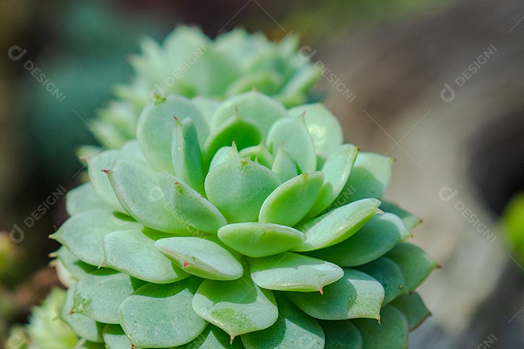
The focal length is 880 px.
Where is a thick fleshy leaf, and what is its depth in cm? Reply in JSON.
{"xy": [367, 242], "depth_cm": 18.3}
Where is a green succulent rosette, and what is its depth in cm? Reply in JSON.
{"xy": [234, 290], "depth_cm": 17.7}
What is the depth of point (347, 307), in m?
0.176
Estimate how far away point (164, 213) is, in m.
0.180
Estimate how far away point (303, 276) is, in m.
0.170
